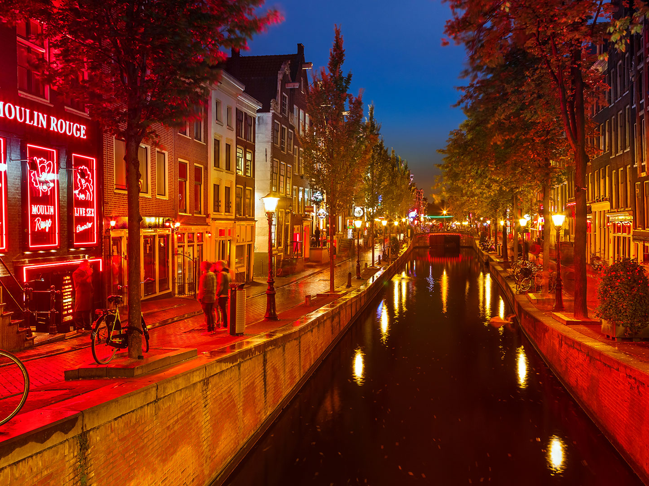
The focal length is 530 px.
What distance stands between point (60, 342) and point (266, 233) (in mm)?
24357

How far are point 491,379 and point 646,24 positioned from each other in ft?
74.0

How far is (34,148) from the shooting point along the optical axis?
13.9 m

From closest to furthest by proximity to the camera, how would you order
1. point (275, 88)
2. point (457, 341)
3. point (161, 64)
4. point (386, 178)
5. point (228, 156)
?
point (161, 64) < point (457, 341) < point (228, 156) < point (275, 88) < point (386, 178)

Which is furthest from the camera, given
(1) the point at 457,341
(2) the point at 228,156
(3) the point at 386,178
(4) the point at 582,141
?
(3) the point at 386,178

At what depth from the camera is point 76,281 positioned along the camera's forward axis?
41.0 ft

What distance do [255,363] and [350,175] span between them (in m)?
18.1

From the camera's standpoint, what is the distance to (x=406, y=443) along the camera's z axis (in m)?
9.76

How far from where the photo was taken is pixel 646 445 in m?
7.66

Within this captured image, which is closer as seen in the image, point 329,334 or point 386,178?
point 329,334

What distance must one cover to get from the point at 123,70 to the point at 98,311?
4452mm

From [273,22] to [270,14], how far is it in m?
0.18

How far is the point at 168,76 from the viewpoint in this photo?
8212 millimetres

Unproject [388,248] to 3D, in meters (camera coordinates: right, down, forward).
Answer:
(5.52, 0.46, 45.76)

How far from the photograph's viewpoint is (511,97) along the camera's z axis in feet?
63.2

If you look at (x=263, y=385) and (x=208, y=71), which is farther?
(x=263, y=385)

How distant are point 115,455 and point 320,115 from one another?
21.6 m

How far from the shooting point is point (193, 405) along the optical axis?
7.42 m

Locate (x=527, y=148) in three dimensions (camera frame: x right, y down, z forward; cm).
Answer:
(819, -381, 2161)

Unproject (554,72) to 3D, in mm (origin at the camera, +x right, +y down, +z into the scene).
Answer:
(6412, -4743, 14858)

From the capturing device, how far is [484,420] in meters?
10.8

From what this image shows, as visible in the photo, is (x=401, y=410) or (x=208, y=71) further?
(x=401, y=410)

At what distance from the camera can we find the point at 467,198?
118 feet
